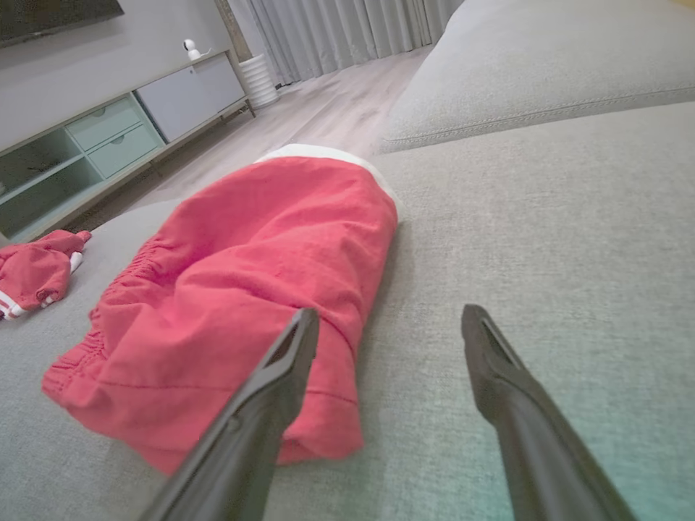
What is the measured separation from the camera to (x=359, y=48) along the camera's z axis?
11.434ft

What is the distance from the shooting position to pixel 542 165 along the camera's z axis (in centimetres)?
23.8

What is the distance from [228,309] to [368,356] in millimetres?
65

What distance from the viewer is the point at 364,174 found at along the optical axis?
0.663 feet

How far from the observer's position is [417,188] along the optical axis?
26.9cm

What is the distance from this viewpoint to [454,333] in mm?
153

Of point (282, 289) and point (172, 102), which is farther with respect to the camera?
point (172, 102)

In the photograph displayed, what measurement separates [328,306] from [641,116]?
0.987 feet

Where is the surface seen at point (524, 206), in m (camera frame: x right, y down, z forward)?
(0.105, -0.032, 0.204)

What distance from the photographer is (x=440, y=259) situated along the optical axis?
0.193 m

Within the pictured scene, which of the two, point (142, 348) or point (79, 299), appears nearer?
point (142, 348)

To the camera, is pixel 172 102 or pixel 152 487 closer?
pixel 152 487

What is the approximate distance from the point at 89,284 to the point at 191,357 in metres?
0.291

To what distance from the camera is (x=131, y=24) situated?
2516 mm

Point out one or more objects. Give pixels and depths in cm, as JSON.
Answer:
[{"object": "low cabinet", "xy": [103, 138], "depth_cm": 199.0}]

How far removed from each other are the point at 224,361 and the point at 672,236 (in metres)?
0.203

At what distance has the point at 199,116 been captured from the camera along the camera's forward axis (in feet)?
8.293

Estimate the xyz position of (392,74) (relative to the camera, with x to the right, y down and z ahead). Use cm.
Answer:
(32.9, -134.5, 266.7)
